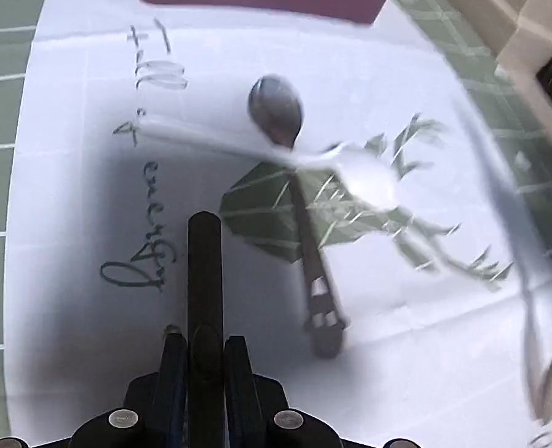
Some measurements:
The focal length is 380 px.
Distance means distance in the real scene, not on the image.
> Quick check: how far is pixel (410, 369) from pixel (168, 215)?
I'd say 12.2 cm.
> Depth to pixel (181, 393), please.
8.9 cm.
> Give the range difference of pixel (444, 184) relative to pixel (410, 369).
Pixel (444, 184) is farther by 5.6 cm.
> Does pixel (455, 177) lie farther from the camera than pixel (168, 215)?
Yes.
